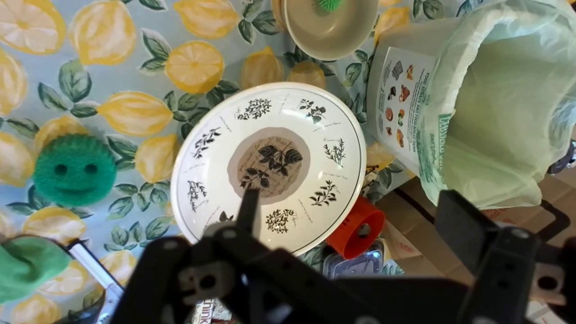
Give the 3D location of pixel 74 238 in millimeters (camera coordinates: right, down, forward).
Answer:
(-339, 119, 519)

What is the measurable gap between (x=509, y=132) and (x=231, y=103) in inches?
17.54

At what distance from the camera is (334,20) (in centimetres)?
52.0

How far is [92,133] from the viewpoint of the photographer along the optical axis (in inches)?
18.48

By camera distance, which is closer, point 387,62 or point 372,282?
point 372,282

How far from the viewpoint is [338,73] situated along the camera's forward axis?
57.4 centimetres

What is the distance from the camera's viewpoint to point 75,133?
454mm

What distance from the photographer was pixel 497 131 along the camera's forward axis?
0.552m

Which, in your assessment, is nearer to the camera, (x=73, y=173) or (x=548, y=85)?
(x=73, y=173)

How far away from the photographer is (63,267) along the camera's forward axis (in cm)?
51.7

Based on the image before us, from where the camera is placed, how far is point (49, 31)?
1.328 feet

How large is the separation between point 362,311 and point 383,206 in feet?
2.372

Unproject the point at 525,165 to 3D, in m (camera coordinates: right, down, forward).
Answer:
(0.378, 0.005, 0.528)

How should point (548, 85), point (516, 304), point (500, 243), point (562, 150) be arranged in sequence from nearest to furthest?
point (516, 304) → point (500, 243) → point (548, 85) → point (562, 150)

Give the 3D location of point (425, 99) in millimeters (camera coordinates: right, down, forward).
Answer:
(182, -84, 442)

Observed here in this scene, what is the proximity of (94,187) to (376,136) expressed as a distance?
47.3 centimetres

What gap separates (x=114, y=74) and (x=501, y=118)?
594mm

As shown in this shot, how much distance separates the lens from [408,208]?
0.738m

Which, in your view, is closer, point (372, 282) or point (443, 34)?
point (372, 282)

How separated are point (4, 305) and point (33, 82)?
367 millimetres

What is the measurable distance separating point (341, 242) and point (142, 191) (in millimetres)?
371

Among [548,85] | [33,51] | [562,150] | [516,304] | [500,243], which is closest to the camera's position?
[516,304]

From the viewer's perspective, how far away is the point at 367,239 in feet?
2.195
